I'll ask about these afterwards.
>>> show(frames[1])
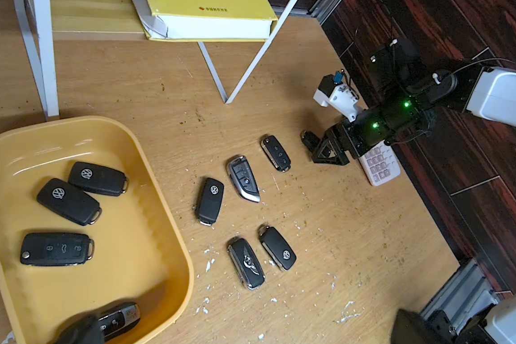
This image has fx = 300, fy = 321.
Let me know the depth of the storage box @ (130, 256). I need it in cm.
Somewhere near 38.0 centimetres.
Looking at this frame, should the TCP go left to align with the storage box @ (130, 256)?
Yep.
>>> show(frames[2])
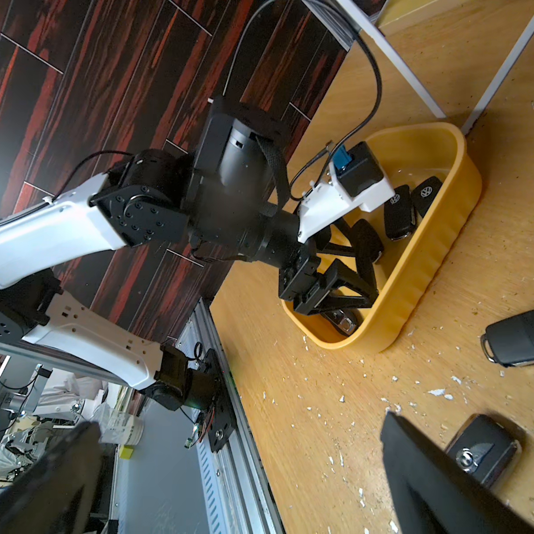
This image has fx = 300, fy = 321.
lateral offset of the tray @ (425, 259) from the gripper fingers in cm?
About 18.2 centimetres right.
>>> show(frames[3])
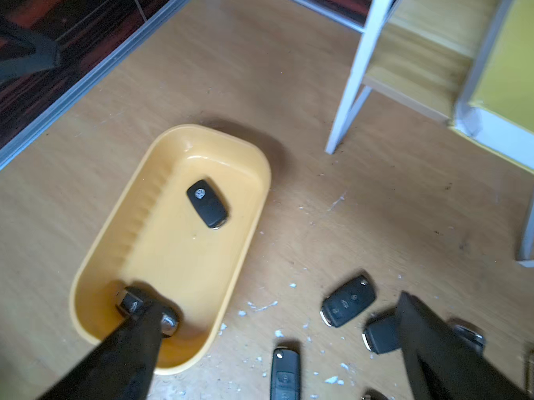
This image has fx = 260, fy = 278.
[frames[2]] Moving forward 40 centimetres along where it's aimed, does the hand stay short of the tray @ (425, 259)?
Nope.
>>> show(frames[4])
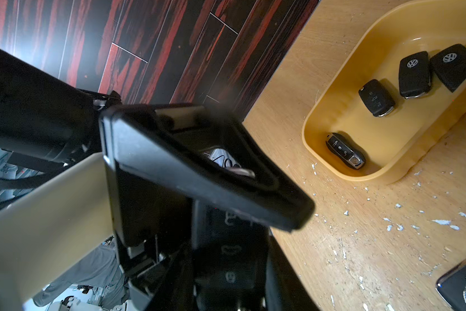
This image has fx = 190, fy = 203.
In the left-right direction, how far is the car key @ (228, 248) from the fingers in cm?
Around 0.2 centimetres right.
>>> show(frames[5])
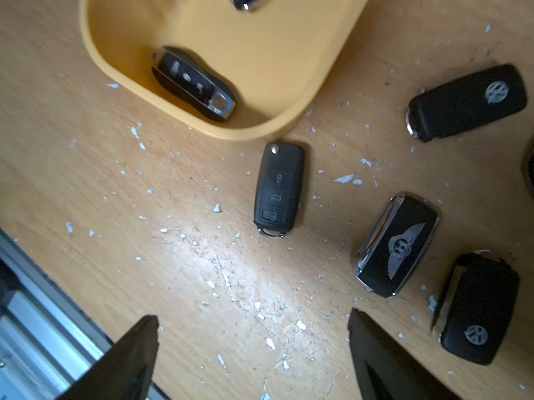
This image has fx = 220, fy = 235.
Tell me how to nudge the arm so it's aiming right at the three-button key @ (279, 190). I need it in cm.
Shift 2.2 centimetres right and 1.7 centimetres up.
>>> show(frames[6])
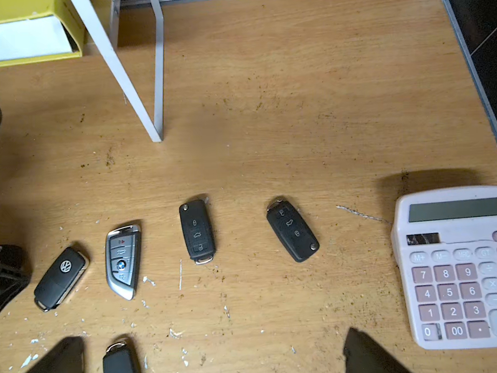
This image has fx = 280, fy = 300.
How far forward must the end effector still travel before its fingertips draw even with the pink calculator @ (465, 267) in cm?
That'd be 15.6 centimetres.
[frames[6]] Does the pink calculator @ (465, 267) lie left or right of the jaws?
The answer is right.
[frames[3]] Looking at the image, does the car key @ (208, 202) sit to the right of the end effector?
Nope.
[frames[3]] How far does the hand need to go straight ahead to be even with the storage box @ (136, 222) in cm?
Looks like 21.9 centimetres.
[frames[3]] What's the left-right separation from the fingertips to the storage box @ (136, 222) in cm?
Roughly 18.7 centimetres left.
